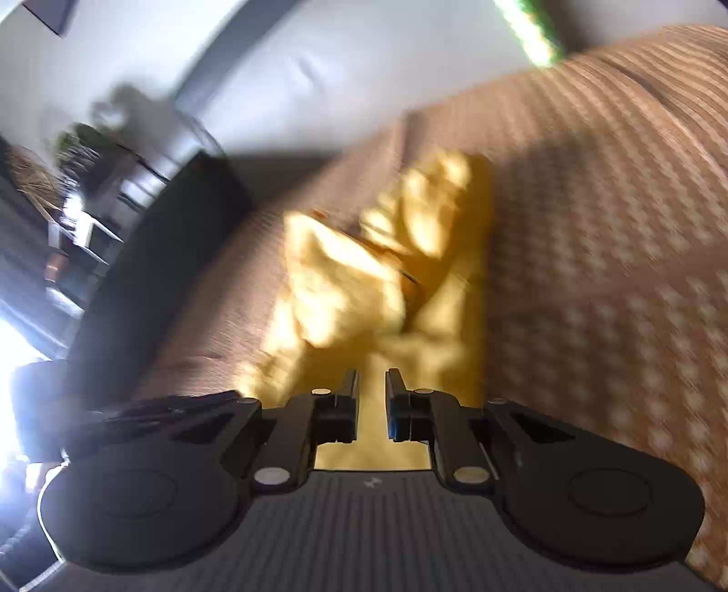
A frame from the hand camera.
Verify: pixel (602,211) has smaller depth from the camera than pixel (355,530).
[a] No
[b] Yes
a
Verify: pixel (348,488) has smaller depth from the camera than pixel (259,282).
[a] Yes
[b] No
a
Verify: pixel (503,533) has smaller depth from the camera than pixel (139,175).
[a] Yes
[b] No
a
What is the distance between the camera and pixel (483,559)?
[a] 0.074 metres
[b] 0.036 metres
b
